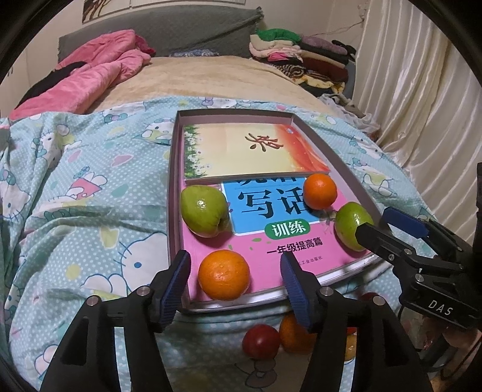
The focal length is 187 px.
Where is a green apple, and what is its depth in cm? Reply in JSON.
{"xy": [205, 211], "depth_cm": 14.5}
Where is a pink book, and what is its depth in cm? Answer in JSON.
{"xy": [259, 256], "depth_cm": 16.0}
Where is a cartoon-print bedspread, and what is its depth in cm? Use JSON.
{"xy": [90, 211], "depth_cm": 14.7}
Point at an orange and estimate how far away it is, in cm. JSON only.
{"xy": [224, 274], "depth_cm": 11.7}
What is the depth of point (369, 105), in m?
1.18
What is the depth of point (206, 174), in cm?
20.8
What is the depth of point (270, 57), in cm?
113.6
